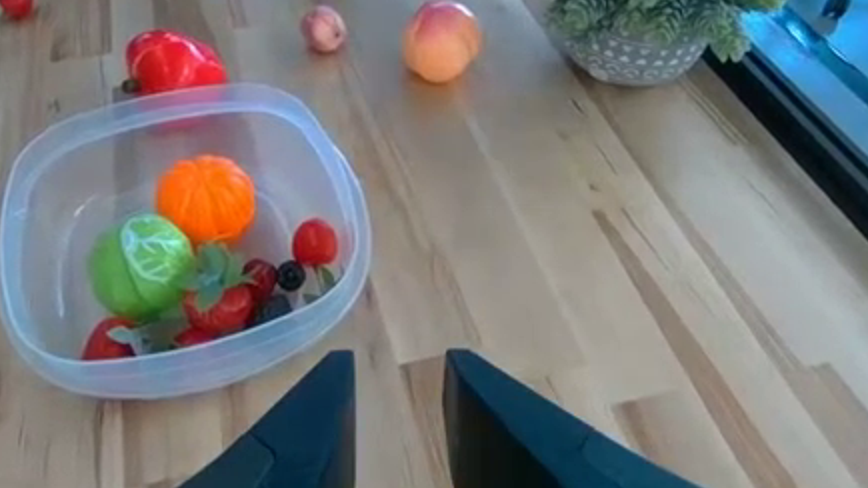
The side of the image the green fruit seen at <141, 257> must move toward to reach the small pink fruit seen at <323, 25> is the right.
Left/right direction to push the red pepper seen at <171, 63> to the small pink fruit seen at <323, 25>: right.
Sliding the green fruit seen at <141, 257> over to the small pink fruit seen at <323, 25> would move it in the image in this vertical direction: up.
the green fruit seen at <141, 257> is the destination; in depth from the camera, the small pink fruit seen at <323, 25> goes closer
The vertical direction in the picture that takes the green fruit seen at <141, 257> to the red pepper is up.
